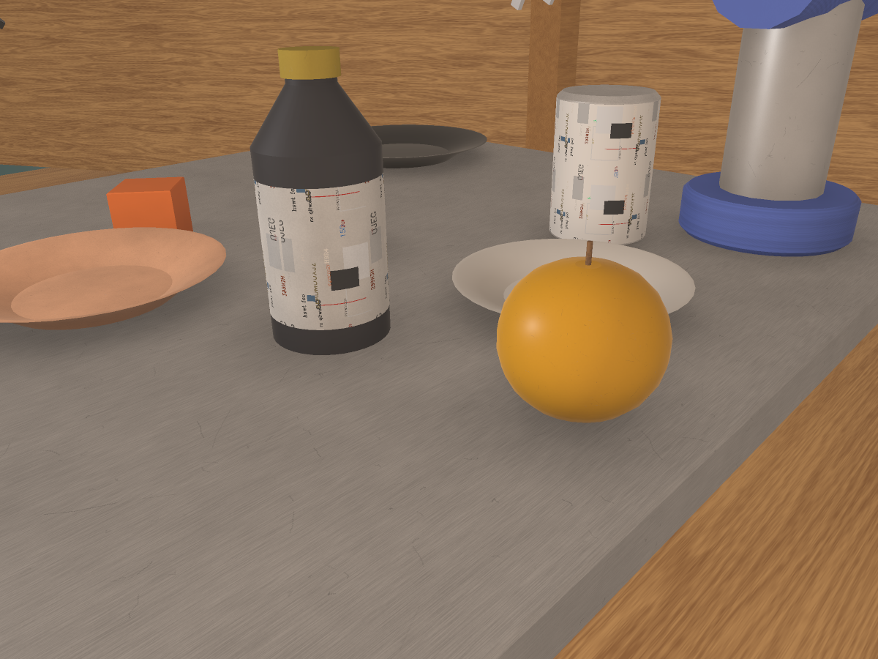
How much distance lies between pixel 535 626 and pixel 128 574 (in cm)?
13.6

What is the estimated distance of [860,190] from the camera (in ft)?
10.924

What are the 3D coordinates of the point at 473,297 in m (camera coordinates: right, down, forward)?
(0.020, -0.018, 0.411)

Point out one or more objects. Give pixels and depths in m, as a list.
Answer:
- can [603, 162]: 0.505 m
- plate [101, 275]: 0.488 m

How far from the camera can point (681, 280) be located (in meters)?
0.433

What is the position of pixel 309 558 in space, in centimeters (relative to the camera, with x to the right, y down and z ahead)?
(-4.5, 7.9, 24.7)

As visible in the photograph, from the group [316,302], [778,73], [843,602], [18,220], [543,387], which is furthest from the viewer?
[843,602]

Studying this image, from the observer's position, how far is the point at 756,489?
5.115 feet

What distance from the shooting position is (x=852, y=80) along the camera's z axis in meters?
3.158

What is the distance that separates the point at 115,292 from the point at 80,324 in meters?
0.051

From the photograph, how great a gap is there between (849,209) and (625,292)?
0.317m

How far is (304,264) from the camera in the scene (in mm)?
364

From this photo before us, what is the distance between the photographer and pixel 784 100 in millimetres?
496

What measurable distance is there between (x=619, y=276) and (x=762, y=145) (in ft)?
0.949

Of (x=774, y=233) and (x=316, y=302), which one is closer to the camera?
(x=316, y=302)

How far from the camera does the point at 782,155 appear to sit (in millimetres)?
509

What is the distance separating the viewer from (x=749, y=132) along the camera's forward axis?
518 mm
